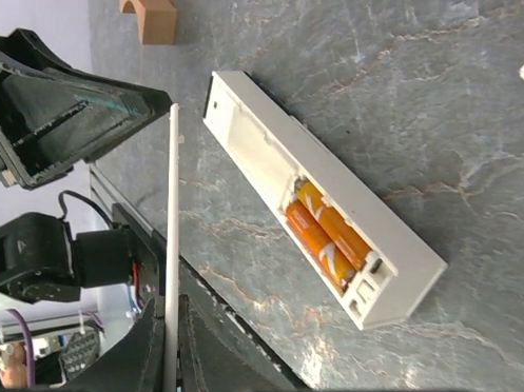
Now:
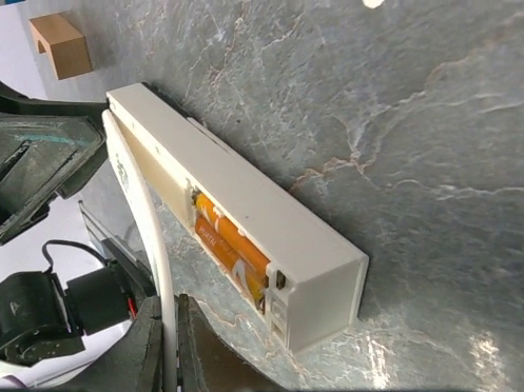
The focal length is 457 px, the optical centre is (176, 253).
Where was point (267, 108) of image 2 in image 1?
[385, 128]
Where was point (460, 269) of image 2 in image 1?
out of view
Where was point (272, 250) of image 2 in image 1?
[375, 242]
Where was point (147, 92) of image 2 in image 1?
[251, 82]
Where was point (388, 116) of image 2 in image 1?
[508, 162]
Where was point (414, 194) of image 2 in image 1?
[509, 224]
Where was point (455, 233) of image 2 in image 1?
out of view
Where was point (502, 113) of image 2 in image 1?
out of view
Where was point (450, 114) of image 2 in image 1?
out of view
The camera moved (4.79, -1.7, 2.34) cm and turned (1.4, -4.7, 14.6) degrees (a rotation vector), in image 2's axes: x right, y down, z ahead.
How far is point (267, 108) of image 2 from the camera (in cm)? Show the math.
Match in image 1: (385, 128)
Lens distortion: small
Corrected for the turn = (385, 128) rotated by (-1.4, 4.7, -14.6) degrees = (391, 80)
Parallax in x = 391 − 267 = 124 px
Pixels from centre = 391 − 176 = 215 px
Depth = (focal length × move right − pixels from centre × move ahead) / parallax = (457 × 4.79 − 215 × 2.34) / 124 = (2189.03 − 503.1) / 124 = 1685.93 / 124 = 13.6 cm
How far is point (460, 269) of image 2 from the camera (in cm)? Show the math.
Match in image 1: out of view, so can't triangulate
Depth by eye ≈ 9.0 cm
